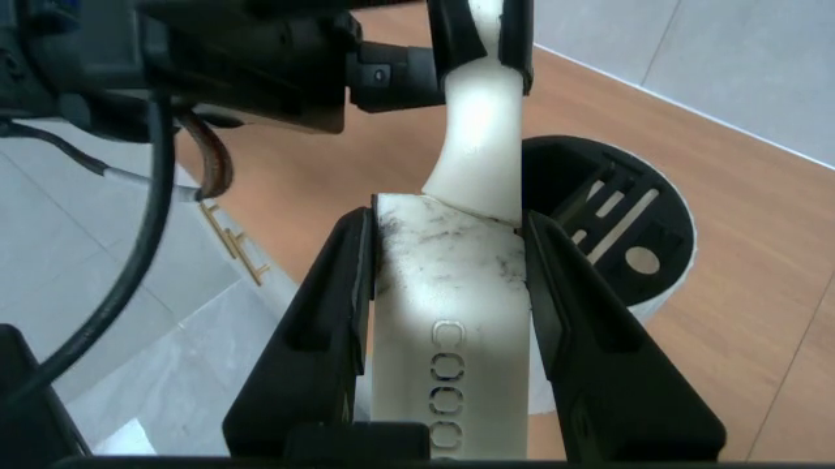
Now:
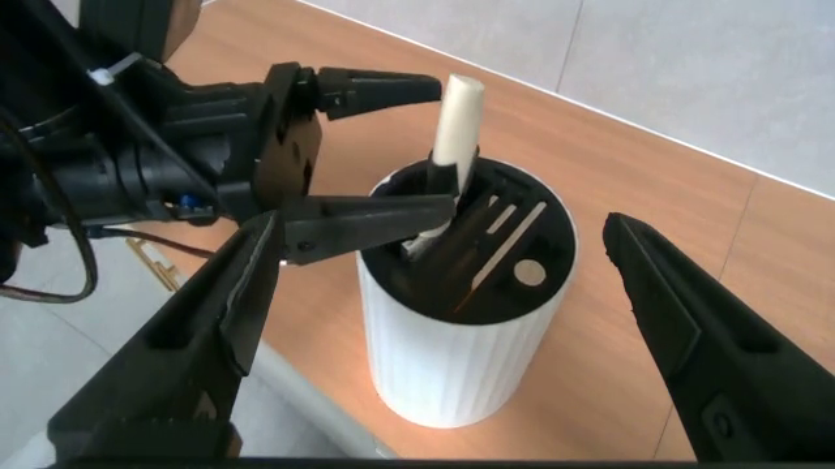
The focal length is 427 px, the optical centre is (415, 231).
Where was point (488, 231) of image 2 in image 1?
[597, 214]
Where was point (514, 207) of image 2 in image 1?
[621, 195]
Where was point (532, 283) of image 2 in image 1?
[645, 271]
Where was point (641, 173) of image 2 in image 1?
[733, 176]
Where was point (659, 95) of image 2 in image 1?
[761, 93]
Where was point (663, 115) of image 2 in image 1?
[762, 115]
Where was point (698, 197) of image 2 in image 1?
[799, 206]
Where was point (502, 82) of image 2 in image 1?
[583, 73]
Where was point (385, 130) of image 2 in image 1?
hidden
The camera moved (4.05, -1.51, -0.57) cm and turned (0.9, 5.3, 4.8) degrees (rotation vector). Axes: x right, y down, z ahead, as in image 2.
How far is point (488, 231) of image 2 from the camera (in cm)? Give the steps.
Same point in image 1: (597, 214)
Lens distortion: small
With the camera's turn undone = (597, 214) rotated by (-0.9, -5.3, -4.8) degrees = (550, 208)
Shift in x = 550 − 488 = 62 px
Pixels from centre = 550 − 415 = 135 px
Depth = (focal length × move right − pixels from centre × move ahead) / shift = (427 × 4.05 − 135 × (-0.57)) / 62 = (1729.35 − (-76.95)) / 62 = 1806.3 / 62 = 29.1 cm
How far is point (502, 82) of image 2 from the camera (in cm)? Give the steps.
Same point in image 1: (583, 73)
Lens distortion: small
With the camera's turn undone = (583, 73) rotated by (-0.9, -5.3, -4.8) degrees = (525, 74)
Shift in x = 525 − 502 = 23 px
Pixels from centre = 525 − 415 = 110 px
Depth = (focal length × move right − pixels from centre × move ahead) / shift = (427 × 4.05 − 110 × (-0.57)) / 23 = (1729.35 − (-62.7)) / 23 = 1792.05 / 23 = 77.9 cm
